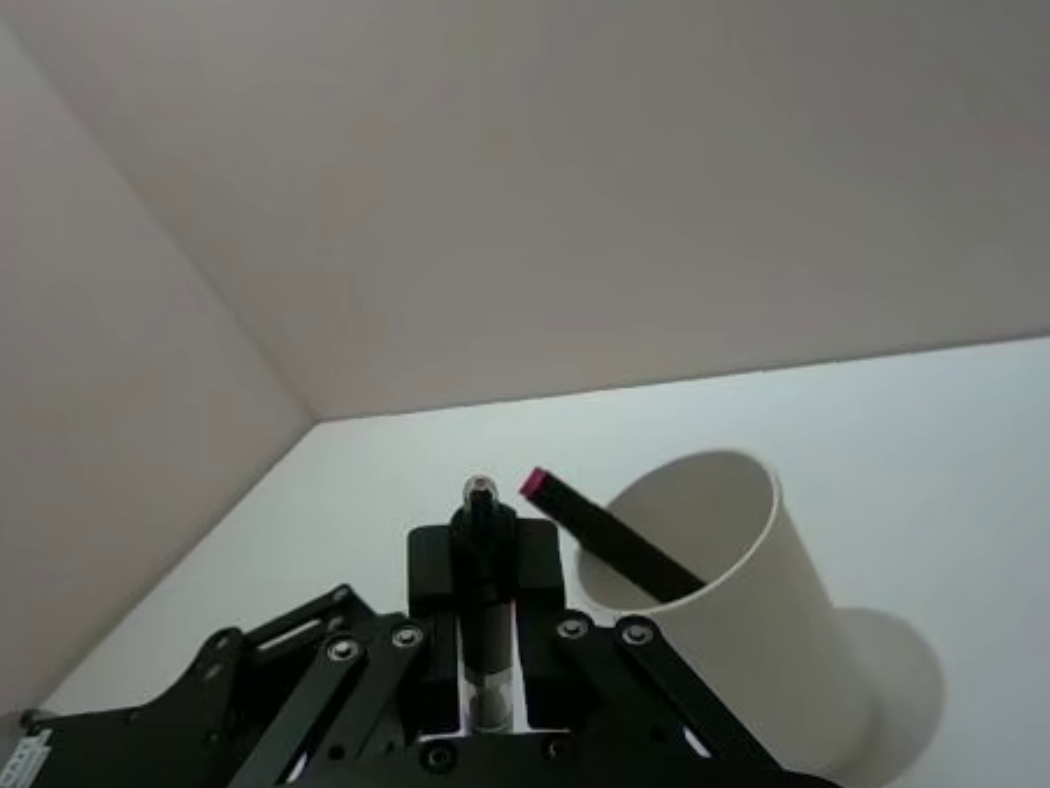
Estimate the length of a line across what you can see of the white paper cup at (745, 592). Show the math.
True span ≈ 12.1 cm
Edges: (621, 494), (871, 691)
Span in the image = √((871 - 621)² + (691 - 494)²) = 318 px
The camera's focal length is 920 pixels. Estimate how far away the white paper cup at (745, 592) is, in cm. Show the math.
Distance = focal length · true span / span in the image = 920 · 12.1 / 318 = 35.0 cm
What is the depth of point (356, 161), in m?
0.742
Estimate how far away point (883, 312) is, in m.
0.545
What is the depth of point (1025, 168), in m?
0.445
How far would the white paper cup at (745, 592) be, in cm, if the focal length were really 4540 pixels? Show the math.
Distance = focal length · true span / span in the image = 4540 · 12.1 / 318 = 172.7 cm
